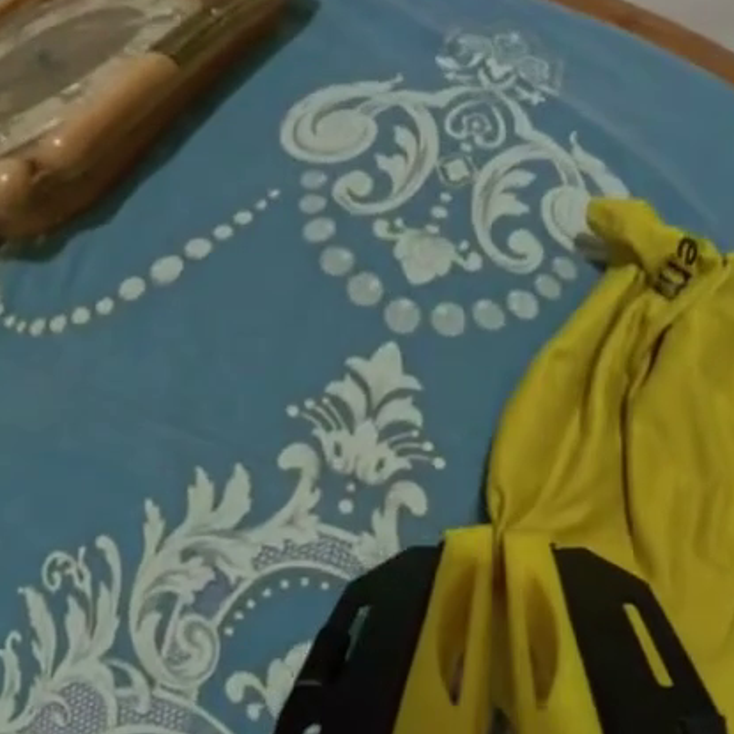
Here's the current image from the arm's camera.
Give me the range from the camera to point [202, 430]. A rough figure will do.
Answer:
approx. 301 millimetres
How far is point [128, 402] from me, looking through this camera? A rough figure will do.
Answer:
approx. 311 millimetres
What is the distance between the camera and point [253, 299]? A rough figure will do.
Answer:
approx. 345 millimetres
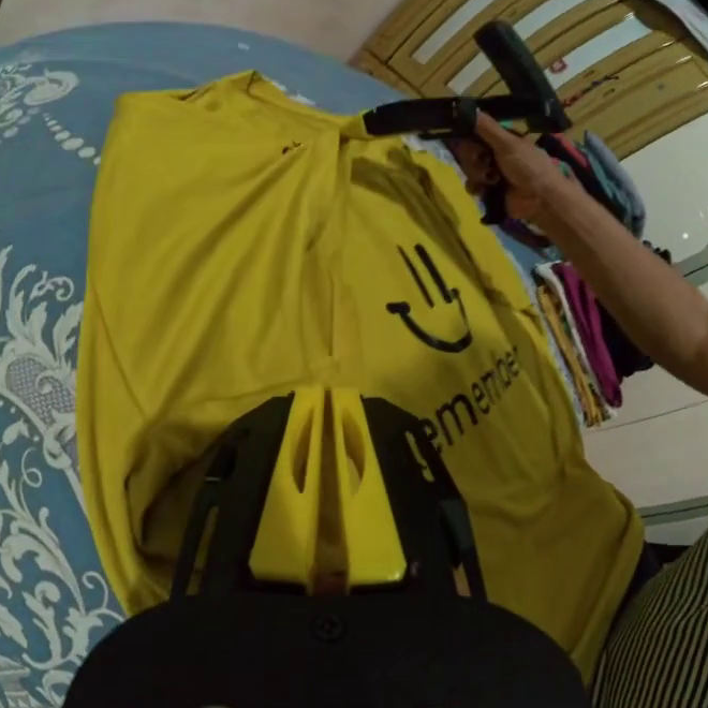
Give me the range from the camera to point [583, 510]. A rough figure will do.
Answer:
approx. 394 millimetres
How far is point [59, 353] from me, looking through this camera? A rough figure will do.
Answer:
approx. 151 millimetres
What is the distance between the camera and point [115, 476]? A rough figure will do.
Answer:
approx. 140 millimetres
